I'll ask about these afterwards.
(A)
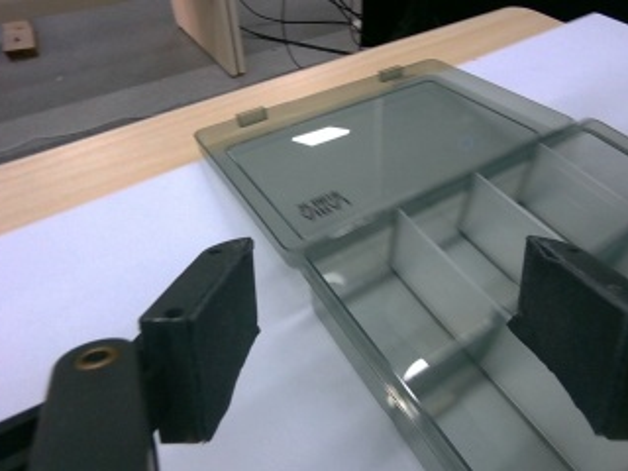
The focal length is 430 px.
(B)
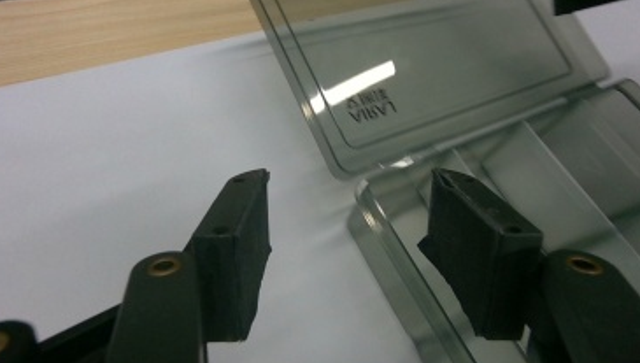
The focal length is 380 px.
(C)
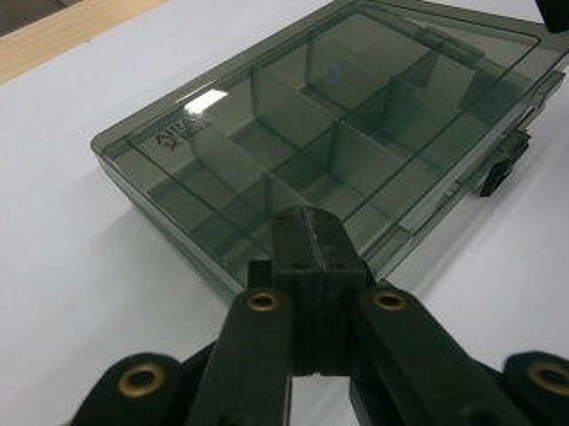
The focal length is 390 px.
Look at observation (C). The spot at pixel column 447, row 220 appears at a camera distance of 21 cm.
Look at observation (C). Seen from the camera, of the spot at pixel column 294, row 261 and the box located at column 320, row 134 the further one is the box located at column 320, row 134.
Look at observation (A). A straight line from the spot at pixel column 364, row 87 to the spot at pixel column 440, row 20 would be 109 cm long.
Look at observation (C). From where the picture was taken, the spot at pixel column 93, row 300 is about 18 cm away.
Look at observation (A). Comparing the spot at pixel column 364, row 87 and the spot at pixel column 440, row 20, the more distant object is the spot at pixel column 440, row 20.
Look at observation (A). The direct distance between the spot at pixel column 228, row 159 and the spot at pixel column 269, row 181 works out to 3 cm.
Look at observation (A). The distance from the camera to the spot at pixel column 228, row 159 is 28 cm.
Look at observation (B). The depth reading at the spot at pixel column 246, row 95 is 22 cm.
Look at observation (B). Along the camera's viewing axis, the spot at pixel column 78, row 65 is 23 cm out.
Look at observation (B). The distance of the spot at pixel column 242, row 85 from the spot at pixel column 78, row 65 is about 11 cm.
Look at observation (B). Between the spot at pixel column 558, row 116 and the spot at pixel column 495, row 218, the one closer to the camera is the spot at pixel column 495, row 218.
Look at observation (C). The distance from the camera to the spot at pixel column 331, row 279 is 8 cm.
